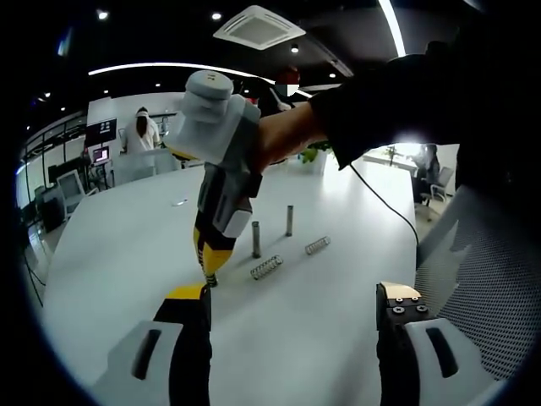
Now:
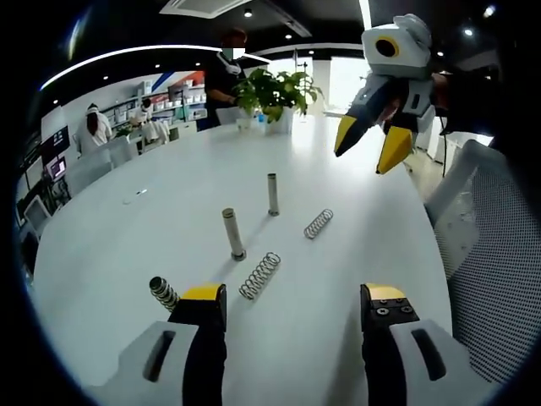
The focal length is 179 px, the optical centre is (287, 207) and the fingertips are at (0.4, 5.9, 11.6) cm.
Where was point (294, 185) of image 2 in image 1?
[318, 218]
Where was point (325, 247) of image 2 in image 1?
[317, 261]
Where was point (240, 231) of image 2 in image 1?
[260, 239]
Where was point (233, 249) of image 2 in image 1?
[254, 250]
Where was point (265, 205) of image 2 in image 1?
[283, 228]
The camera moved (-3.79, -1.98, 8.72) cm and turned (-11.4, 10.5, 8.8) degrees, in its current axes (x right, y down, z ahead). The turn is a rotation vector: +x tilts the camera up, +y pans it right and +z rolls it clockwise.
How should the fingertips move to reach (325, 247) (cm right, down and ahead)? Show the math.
Same point in image 1: (317, 261)
Lens distortion: small
Without the rotation = (317, 261) rotated by (11.4, -10.5, -8.8) degrees = (288, 221)
Disparity in x = 288 - 325 = -37 px
Pixels from centre = 288 - 287 = 1 px
Depth = (focal length · move right - pixels from centre · move ahead) / disparity = (179 · (-3.79) - 1 · 8.72) / (-37) = (-678.41 - 8.72) / (-37) = -687.13 / (-37) = 18.6 cm
Right of the camera ≈ 4.1 cm
Down from the camera ≈ 4.3 cm
Offset = (right, down, depth) - fingertips = (4.1, 4.3, 18.6) - (0.4, 5.9, 11.6) = (3.7, -1.6, 7.0) cm
Between the fingers? no
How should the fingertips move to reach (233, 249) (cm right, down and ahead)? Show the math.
Same point in image 1: (254, 250)
Lens distortion: small
Without the rotation = (254, 250) rotated by (11.4, -10.5, -8.8) degrees = (225, 222)
Disparity in y = 222 - 249 = -27 px
Pixels from centre = 222 - 207 = 15 px
Depth = (focal length · move down - pixels from centre · move ahead) / disparity = (179 · (-1.98) - 15 · 8.72) / (-27) = (-354.42 - 130.8) / (-27) = -485.22 / (-27) = 18.0 cm
Right of the camera ≈ -5.7 cm
Down from the camera ≈ 4.5 cm
Offset = (right, down, depth) - fingertips = (-5.7, 4.5, 18.0) - (0.4, 5.9, 11.6) = (-6.1, -1.4, 6.4) cm
Between the fingers? no
